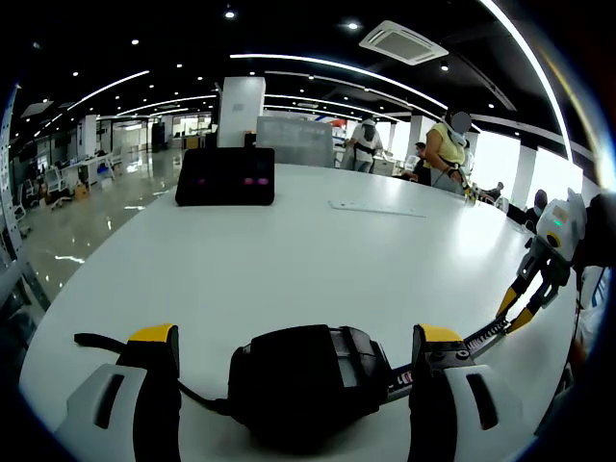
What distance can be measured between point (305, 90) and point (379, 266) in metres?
6.527

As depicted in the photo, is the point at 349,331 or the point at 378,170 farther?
the point at 378,170

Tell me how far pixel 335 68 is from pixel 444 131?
12.814 feet

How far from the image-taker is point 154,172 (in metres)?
3.715

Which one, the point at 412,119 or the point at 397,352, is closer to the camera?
the point at 397,352

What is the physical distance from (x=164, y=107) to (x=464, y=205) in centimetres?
724.9

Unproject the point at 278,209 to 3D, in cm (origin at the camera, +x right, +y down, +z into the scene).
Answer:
(-5.4, -5.8, 45.2)

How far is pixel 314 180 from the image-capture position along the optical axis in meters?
0.753

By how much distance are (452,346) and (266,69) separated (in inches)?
217.02

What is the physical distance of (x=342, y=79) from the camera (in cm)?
388.5

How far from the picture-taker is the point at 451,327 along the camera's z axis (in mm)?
182

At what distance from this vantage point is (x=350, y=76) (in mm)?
3777

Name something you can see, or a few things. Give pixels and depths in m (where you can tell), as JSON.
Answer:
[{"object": "case", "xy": [308, 381], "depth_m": 0.064}, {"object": "blade", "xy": [481, 338]}]

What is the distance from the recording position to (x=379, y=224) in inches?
17.36

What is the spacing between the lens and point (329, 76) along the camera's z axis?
151.11 inches

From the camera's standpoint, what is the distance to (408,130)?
508.5 centimetres

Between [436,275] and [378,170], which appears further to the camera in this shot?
[378,170]

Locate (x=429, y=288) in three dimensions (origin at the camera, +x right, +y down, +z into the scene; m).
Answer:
(0.186, 0.078, 0.250)
